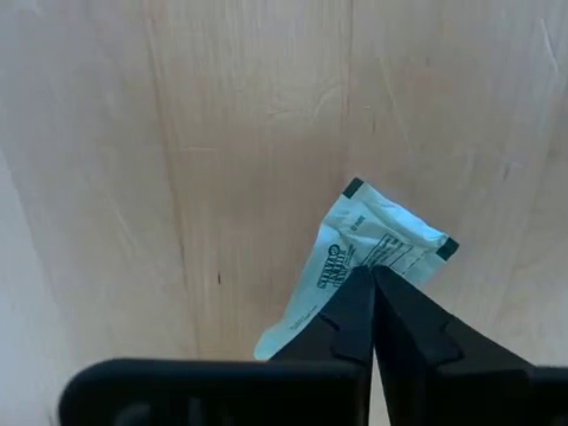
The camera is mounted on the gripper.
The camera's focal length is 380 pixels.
The spot at x=431, y=161 sits 8.8 centimetres from the camera.
The spot at x=531, y=20 sits 7.3 centimetres from the camera.
The spot at x=497, y=25 sits 7.5 centimetres from the camera.
The spot at x=2, y=65 sits 10.0 centimetres from the camera.
The spot at x=6, y=312 sits 13.4 centimetres from the camera.
